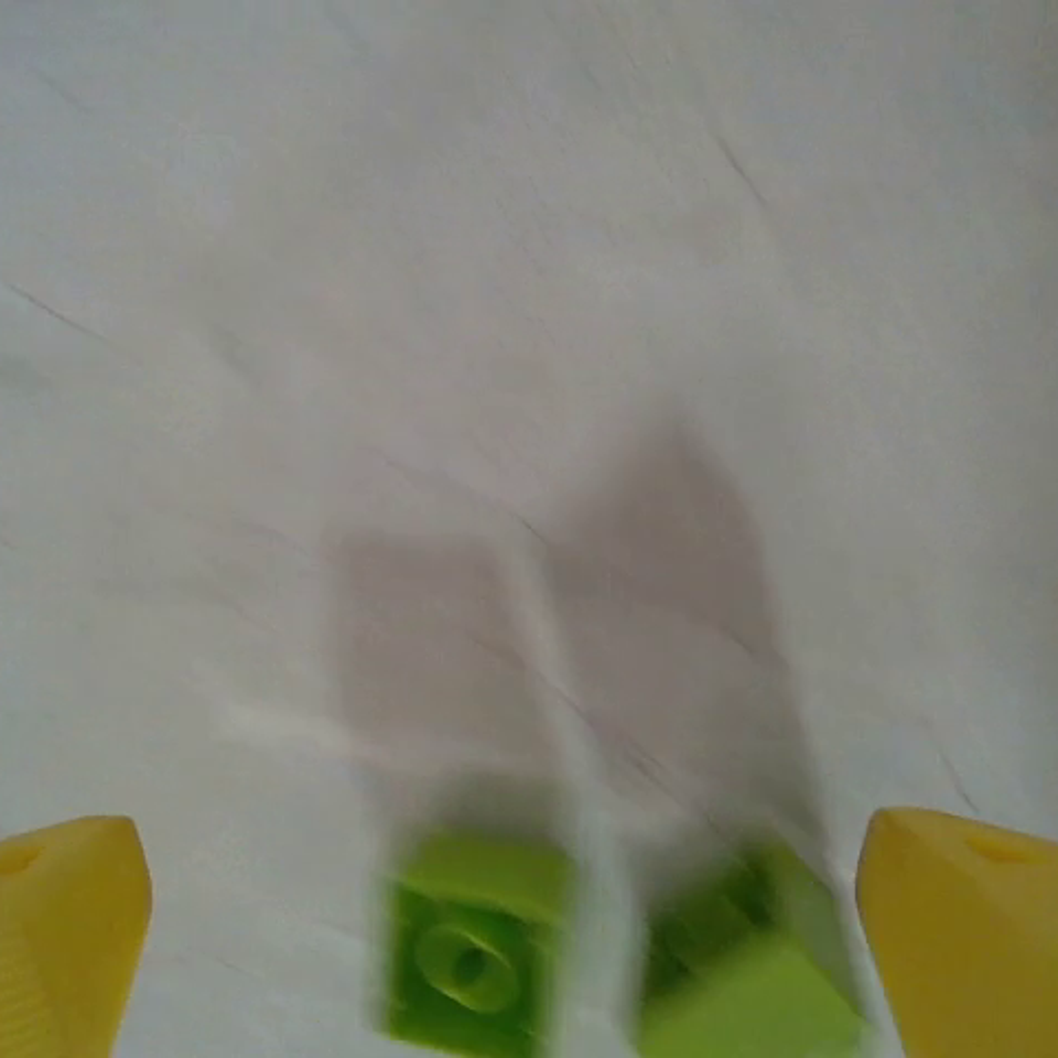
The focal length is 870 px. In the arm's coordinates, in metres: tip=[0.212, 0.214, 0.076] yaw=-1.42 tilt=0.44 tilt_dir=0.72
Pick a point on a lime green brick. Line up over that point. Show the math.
Lime green brick: at (479, 902)
Where the gripper would land: (589, 689)
Error right in the picture ≈ -0.016 m
Error up in the picture ≈ -0.034 m
Picture right, in the arm's axes = (cos(yaw), sin(yaw)) = (cos(-1.42), sin(-1.42)) = (0.150, -0.989)
Picture up, in the arm's axes = (-sin(yaw), cos(yaw)) = (0.989, 0.150)
Move = error right · picture right + error up · picture up = -0.016 · (0.150, -0.989) + (-0.034) · (0.989, 0.150) = (-0.036, 0.011) m
Target = tip + move = (0.212, 0.214) + (-0.036, 0.011) = (0.176, 0.225) m
Length of the move = √((-0.036)² + 0.011²) = 0.038 m
Lined up before the move (within 0.02 m)? 0.038 ≥ 0.02, so no
